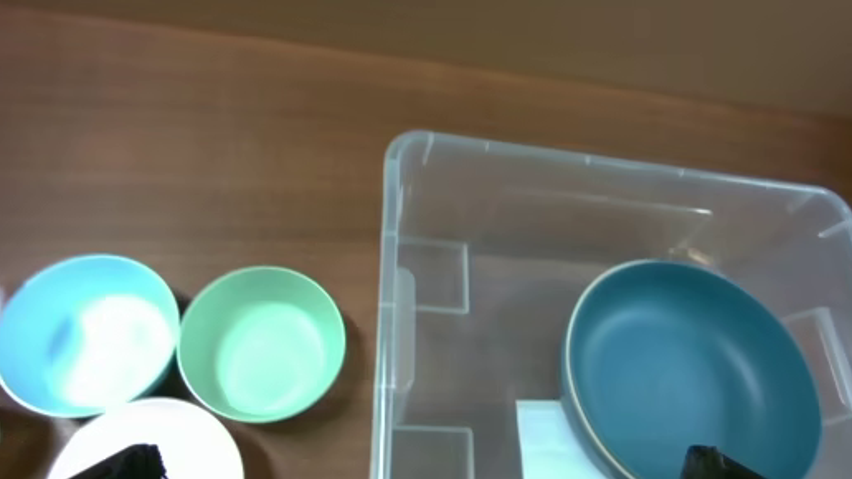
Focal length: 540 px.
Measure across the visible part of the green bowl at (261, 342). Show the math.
Actual size ~ 11.9 cm
Opposite edges: (179, 345), (345, 345)
Size in the image = 345 - 179 = 166 px
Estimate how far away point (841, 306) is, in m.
0.419
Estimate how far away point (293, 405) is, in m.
0.414
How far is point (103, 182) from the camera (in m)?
0.470
